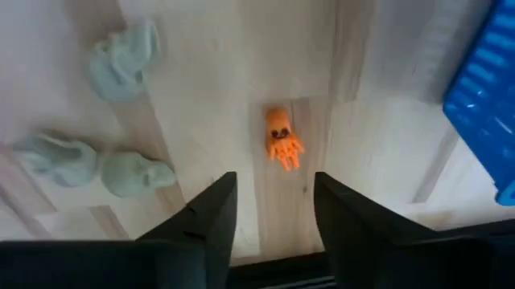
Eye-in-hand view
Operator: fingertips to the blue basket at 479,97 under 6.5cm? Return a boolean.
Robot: false
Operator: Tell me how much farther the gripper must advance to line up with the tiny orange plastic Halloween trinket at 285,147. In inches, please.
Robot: About 1.1in.
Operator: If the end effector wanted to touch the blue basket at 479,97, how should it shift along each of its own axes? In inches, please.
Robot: Right by 3.6in; up by 1.3in; forward by 0.8in.
